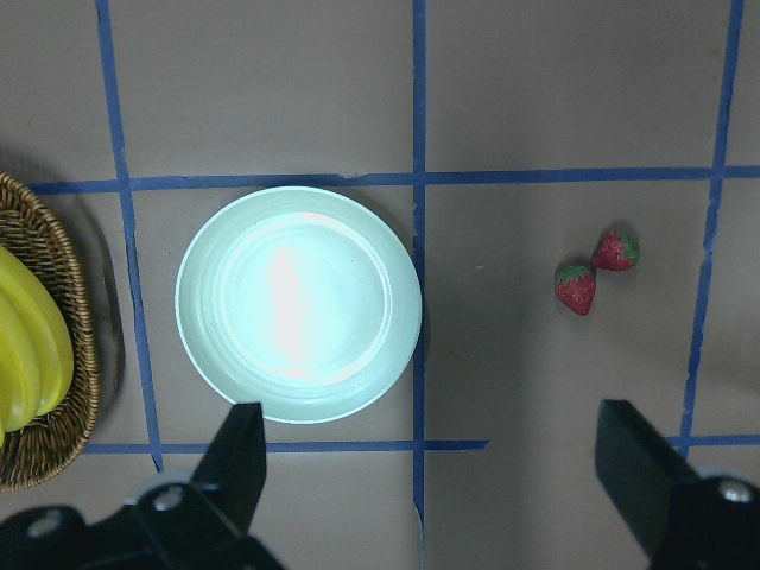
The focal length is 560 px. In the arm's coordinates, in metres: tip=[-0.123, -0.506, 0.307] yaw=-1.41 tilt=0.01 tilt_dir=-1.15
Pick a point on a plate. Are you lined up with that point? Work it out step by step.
Plate: pixel (299, 299)
Spot straight below the gripper: (407, 258)
Error right in the picture ≈ -0.090 m
Error up in the picture ≈ -0.036 m
Picture right, in the arm's axes = (cos(yaw), sin(yaw)) = (cos(-1.41), sin(-1.41)) = (0.160, -0.987)
Picture up, in the arm's axes = (-sin(yaw), cos(yaw)) = (0.987, 0.160)
Move = error right * picture right + error up * picture up = -0.090 * (0.160, -0.987) + (-0.036) * (0.987, 0.160) = (-0.050, 0.083) m
Target = tip + move = (-0.123, -0.506) + (-0.050, 0.083) = (-0.173, -0.423) m
Distance to move = sqrt((-0.050)^2 + 0.083^2) = 0.097 m
Lined up (within 0.02 m)? 0.097 >= 0.02, so no
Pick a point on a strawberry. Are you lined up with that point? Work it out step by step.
Strawberry: pixel (574, 282)
Spot straight below the gripper: (407, 258)
Error right in the picture ≈ 0.132 m
Error up in the picture ≈ -0.019 m
Picture right, in the arm's axes = (cos(yaw), sin(yaw)) = (cos(-1.41), sin(-1.41)) = (0.160, -0.987)
Picture up, in the arm's axes = (-sin(yaw), cos(yaw)) = (0.987, 0.160)
Move = error right * picture right + error up * picture up = 0.132 * (0.160, -0.987) + (-0.019) * (0.987, 0.160) = (0.002, -0.133) m
Target = tip + move = (-0.123, -0.506) + (0.002, -0.133) = (-0.121, -0.639) m
Distance to move = sqrt(0.002^2 + (-0.133)^2) = 0.133 m
Lined up (within 0.02 m)? 0.133 >= 0.02, so no
